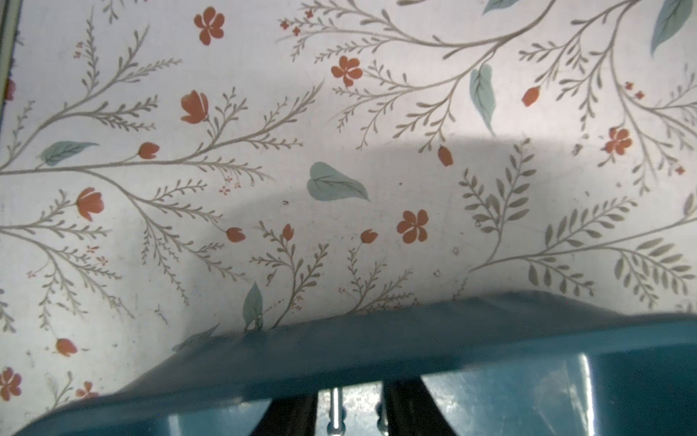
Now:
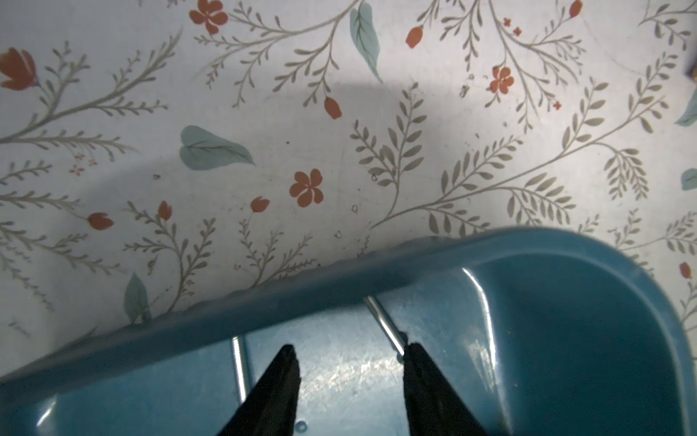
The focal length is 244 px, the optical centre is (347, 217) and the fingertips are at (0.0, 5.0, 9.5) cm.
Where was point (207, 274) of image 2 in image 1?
[315, 293]
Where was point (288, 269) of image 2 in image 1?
[386, 299]
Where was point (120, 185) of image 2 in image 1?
[256, 206]
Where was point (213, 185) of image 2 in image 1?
[330, 215]
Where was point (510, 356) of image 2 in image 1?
[612, 427]
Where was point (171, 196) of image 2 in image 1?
[294, 220]
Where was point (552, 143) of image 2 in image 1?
[672, 208]
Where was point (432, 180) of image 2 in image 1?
[536, 232]
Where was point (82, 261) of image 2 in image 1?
[216, 267]
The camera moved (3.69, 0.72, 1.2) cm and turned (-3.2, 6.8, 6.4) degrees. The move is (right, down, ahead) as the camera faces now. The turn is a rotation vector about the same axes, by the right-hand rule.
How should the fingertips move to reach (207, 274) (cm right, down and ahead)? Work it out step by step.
Same point in image 1: (315, 293)
Lens distortion: small
With the camera's turn undone = (315, 293) rotated by (3.2, -6.8, -6.4) degrees = (294, 284)
Parallax in x = 294 - 207 = 87 px
Pixels from centre = 294 - 347 = -53 px
Depth = (focal length × move right - pixels from centre × move ahead) / parallax = (244 × 3.69 - (-53) × 1.2) / 87 = (900.36 - (-63.6)) / 87 = 963.96 / 87 = 11.1 cm
Right of the camera ≈ -6.3 cm
Down from the camera ≈ 2.4 cm
From the fingertips = (right, down, depth) - fingertips = (-6.3, 2.4, 11.1) - (0.0, 5.0, 9.5) = (-6.3, -2.6, 1.6) cm
Would closing now pinch that exact spot? no
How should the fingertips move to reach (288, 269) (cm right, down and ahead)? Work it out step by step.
Same point in image 1: (386, 299)
Lens distortion: small
With the camera's turn undone = (386, 299) rotated by (3.2, -6.8, -6.4) degrees = (364, 280)
Parallax in x = 364 - 288 = 76 px
Pixels from centre = 364 - 347 = 17 px
Depth = (focal length × move right - pixels from centre × move ahead) / parallax = (244 × 3.69 - 17 × 1.2) / 76 = (900.36 - 20.4) / 76 = 879.96 / 76 = 11.6 cm
Right of the camera ≈ -2.8 cm
Down from the camera ≈ 2.3 cm
From the fingertips = (right, down, depth) - fingertips = (-2.8, 2.3, 11.6) - (0.0, 5.0, 9.5) = (-2.8, -2.7, 2.1) cm
Would closing now pinch that exact spot? no
